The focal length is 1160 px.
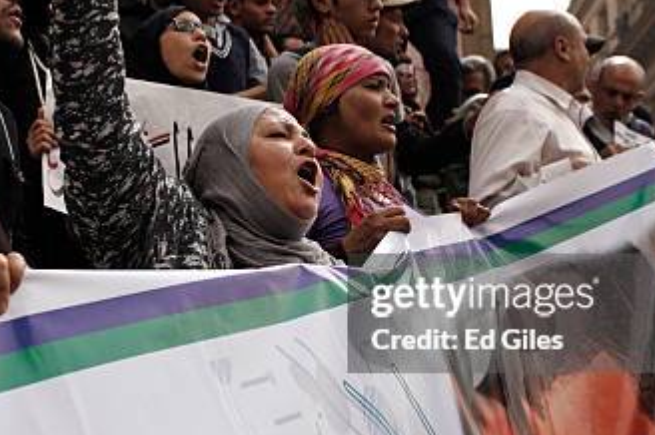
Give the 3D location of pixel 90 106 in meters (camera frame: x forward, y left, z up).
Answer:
(2.39, 0.49, 0.23)

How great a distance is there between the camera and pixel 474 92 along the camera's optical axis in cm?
767

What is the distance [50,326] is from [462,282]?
1.08m

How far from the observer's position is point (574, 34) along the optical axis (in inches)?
156

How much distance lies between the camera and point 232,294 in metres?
1.96

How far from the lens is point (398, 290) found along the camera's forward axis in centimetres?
234

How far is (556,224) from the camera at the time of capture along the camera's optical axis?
106 inches

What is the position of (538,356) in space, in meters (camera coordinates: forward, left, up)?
(2.40, -0.42, -0.28)

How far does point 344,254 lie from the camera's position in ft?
9.26

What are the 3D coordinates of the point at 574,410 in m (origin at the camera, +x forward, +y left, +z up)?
(2.36, -0.49, -0.38)

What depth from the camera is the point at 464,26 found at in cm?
638

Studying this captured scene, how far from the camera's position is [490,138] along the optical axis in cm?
359

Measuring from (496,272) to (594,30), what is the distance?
4996 cm

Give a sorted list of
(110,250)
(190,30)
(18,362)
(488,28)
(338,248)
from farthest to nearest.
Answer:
1. (488,28)
2. (190,30)
3. (338,248)
4. (110,250)
5. (18,362)

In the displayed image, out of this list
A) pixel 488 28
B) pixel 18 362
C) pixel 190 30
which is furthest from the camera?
pixel 488 28

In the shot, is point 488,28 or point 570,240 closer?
point 570,240

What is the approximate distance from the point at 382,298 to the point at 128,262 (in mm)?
571

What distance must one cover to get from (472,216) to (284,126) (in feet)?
1.62

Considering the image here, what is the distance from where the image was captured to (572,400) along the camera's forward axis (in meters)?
2.37

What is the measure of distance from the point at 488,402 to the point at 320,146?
1.28 meters

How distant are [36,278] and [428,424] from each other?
0.80m

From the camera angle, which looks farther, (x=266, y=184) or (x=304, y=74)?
(x=304, y=74)
